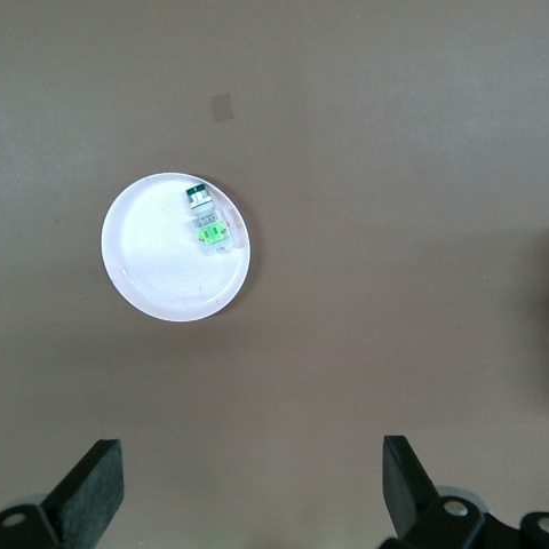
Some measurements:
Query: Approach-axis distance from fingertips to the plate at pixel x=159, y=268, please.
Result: 16.1 inches
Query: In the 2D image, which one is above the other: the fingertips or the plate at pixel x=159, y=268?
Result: the plate at pixel x=159, y=268
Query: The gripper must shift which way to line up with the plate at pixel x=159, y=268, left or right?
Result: left
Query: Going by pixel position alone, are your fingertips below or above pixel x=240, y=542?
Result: above
